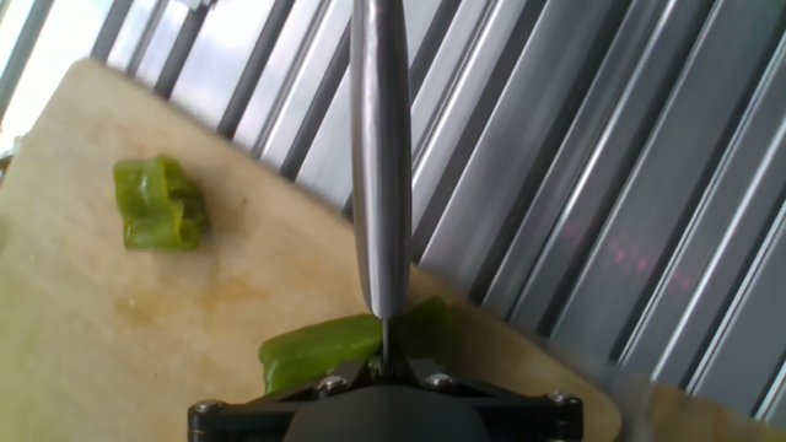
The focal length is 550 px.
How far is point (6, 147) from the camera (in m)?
0.30
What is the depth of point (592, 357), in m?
0.29
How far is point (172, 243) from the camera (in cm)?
26.1
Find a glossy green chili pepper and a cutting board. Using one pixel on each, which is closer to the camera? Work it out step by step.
Glossy green chili pepper: at (160, 198), depth ≈ 25.8 cm
Cutting board: at (135, 327), depth ≈ 28.5 cm
Comparison: 25.8 < 28.5
Closer to the camera: glossy green chili pepper
